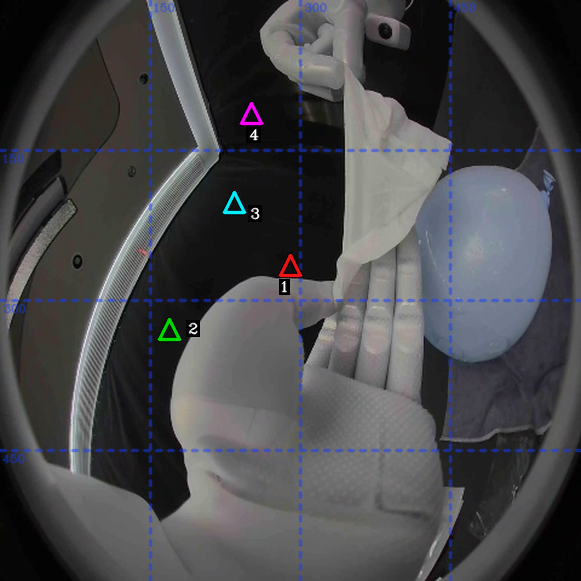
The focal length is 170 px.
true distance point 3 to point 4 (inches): 23.8
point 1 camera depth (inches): 32.9
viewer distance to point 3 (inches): 41.2
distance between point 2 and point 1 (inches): 30.3
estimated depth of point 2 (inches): 31.8
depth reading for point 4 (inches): 37.0
